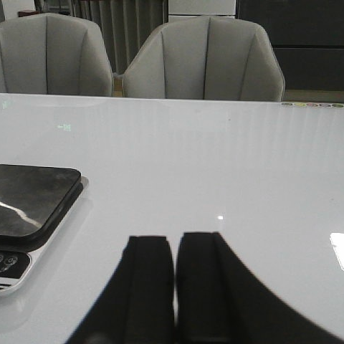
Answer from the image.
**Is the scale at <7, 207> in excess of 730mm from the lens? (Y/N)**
N.

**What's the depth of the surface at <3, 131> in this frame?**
The camera sees the surface at <3, 131> at a depth of 68.4cm.

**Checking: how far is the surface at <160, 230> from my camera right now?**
The surface at <160, 230> is at a depth of 41.3cm.

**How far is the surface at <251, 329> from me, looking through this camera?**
Along the camera's viewing axis, the surface at <251, 329> is 6.9cm out.

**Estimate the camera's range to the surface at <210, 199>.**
The camera sees the surface at <210, 199> at a depth of 47.2cm.

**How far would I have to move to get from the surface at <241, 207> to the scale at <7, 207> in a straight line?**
The actual distance between the surface at <241, 207> and the scale at <7, 207> is close to 27.8cm.

